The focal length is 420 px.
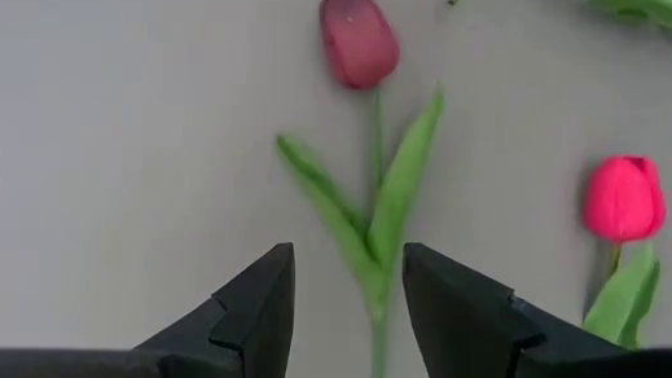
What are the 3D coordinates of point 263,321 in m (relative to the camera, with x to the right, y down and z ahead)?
(-0.012, 0.021, 0.066)

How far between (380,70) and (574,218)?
0.14m

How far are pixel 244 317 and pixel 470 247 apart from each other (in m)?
0.19

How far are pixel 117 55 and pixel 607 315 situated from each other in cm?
28.7

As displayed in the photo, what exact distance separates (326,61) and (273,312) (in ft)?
0.53

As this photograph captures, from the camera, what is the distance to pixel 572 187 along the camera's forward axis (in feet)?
0.80

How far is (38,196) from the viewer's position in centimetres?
18.0

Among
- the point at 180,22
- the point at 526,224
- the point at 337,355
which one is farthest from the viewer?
the point at 526,224

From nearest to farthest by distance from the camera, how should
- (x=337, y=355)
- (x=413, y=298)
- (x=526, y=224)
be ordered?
(x=413, y=298), (x=337, y=355), (x=526, y=224)

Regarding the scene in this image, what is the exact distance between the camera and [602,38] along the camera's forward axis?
9.63 inches

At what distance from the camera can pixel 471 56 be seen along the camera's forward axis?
0.744 ft

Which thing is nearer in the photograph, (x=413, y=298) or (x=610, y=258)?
(x=413, y=298)

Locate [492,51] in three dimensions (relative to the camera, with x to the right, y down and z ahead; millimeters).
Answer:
(83, -73, 229)

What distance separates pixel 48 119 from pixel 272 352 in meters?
0.17

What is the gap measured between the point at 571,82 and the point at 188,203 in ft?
0.71

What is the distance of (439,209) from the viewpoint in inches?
8.88

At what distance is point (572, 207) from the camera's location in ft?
0.80

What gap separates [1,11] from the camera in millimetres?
175

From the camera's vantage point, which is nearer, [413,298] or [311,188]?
[413,298]

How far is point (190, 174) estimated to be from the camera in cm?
19.5

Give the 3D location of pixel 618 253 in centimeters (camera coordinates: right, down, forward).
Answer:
(15.3, 3.5, 23.5)

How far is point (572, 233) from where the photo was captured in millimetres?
245
